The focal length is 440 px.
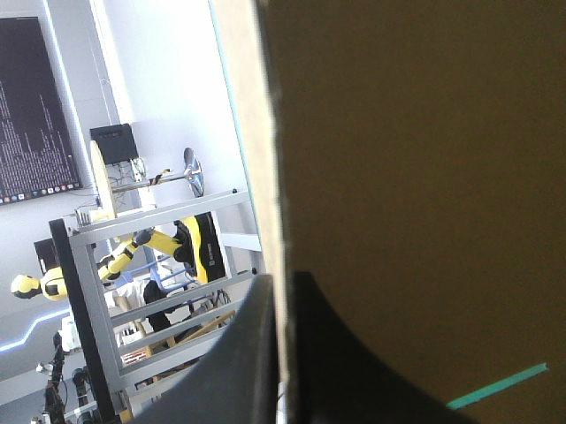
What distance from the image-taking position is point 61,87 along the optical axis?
5114mm

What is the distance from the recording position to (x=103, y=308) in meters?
1.610

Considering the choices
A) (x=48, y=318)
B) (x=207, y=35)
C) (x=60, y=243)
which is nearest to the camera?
(x=60, y=243)

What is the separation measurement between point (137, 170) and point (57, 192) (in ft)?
3.665

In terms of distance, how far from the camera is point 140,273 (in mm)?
3818

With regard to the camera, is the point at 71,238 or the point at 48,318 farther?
the point at 48,318

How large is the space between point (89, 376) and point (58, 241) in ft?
1.592

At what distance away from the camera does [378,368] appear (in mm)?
73

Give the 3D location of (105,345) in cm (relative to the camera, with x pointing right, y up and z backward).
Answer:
(-62.9, -56.4, -159.6)

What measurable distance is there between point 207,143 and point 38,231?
3323 mm

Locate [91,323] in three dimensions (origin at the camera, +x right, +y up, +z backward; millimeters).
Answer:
(-669, -476, -1570)

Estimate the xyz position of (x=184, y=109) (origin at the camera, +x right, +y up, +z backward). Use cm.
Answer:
(-70.5, 60.3, -324.7)

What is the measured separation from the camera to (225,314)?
271.3 cm

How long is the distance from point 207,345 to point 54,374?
882 millimetres

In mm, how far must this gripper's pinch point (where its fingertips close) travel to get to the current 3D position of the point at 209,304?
3169

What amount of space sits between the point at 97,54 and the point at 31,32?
719 mm

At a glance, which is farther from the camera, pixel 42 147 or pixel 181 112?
pixel 42 147

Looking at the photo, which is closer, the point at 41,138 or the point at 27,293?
the point at 27,293

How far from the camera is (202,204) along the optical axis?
1851 millimetres

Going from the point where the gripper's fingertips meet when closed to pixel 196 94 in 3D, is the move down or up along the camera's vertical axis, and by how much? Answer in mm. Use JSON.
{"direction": "up", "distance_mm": 672}

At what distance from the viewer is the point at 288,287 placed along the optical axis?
0.105 meters

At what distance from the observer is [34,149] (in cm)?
510.7

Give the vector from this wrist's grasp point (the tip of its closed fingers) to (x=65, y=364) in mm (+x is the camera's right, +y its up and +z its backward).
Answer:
(-1116, -880, -2187)

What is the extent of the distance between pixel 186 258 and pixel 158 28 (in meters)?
1.764

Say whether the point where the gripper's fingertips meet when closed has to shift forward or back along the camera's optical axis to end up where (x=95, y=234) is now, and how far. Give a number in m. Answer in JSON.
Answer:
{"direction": "forward", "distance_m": 1.528}

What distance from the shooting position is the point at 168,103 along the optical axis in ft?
11.654

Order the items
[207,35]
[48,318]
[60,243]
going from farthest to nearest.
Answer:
[48,318] → [207,35] → [60,243]
